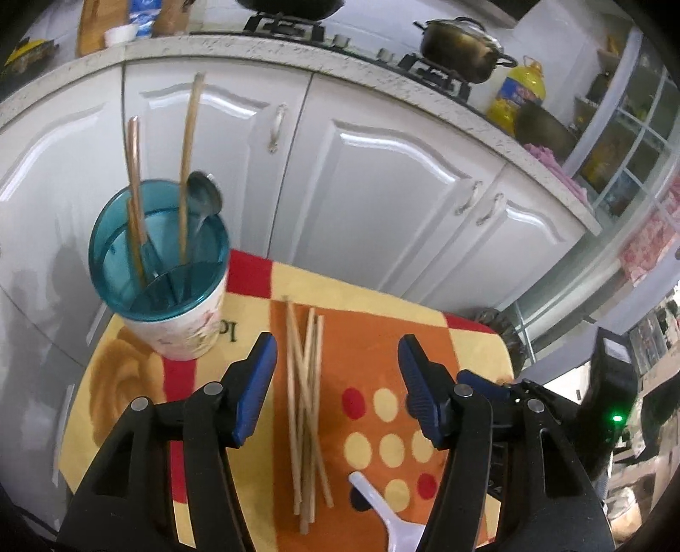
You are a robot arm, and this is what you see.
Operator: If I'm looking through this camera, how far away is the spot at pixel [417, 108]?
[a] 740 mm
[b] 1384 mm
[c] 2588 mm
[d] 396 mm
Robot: d
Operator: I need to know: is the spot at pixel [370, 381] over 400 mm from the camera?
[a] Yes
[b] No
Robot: b
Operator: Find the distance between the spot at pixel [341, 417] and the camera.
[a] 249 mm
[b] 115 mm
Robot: a
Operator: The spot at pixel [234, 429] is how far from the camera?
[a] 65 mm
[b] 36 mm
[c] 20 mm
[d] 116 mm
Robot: a
